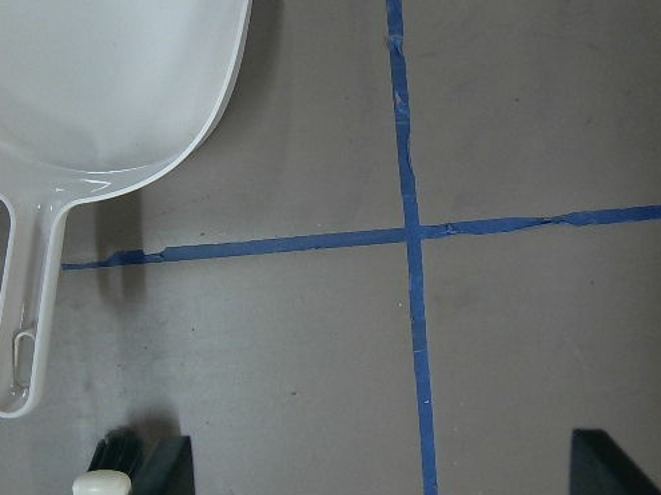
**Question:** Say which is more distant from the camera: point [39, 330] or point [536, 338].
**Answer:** Point [536, 338], I'd say.

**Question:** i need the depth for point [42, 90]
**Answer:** About 423 millimeters from the camera.

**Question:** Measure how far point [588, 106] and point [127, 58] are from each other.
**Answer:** ~312 millimeters

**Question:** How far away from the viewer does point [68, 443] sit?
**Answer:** Depth: 466 millimeters.

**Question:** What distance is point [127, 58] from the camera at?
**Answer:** It's roughly 417 millimeters from the lens.

